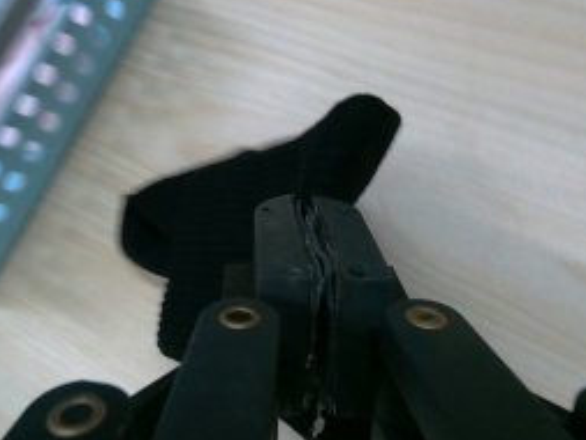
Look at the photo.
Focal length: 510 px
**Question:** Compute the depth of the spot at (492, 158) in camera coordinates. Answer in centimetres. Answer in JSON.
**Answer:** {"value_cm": 20.1}

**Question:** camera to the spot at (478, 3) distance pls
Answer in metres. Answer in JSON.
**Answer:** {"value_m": 0.218}

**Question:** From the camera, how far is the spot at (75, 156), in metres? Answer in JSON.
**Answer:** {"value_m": 0.231}

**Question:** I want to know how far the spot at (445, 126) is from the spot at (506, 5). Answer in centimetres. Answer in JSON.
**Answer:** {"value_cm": 6.0}

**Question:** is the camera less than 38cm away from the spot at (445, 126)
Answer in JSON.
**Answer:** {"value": true}

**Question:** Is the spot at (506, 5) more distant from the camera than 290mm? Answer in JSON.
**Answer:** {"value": false}

